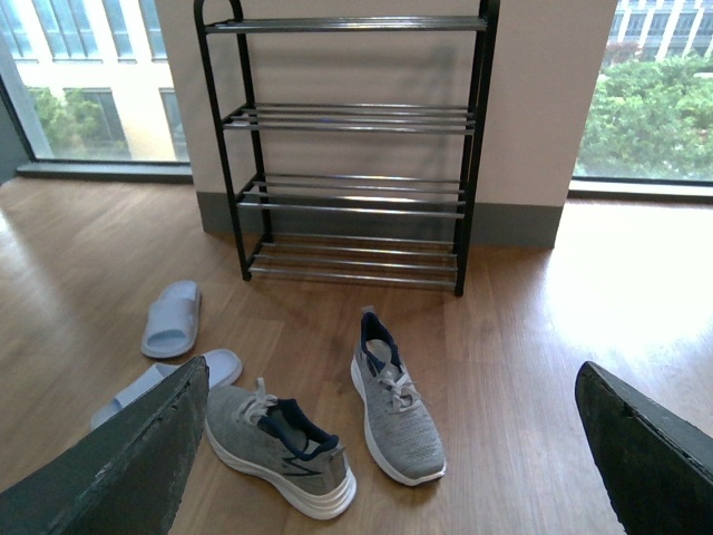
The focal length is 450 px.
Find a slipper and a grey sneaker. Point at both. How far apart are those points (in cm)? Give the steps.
Slipper: pixel (172, 326), depth ≈ 86.0 cm
Grey sneaker: pixel (404, 445), depth ≈ 61.8 cm
Offset in the image plane ≈ 44.7 cm
Depth offset = 86.0 - 61.8 = 24.2 cm
Distance = √(offset in the image plane² + depth offset²) = √(44.7² + 24.2²) = 50.8 cm
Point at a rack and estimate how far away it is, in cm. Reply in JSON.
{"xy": [429, 259], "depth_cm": 112.0}
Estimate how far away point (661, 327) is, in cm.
87.6
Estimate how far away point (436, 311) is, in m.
0.922
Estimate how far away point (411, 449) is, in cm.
61.2
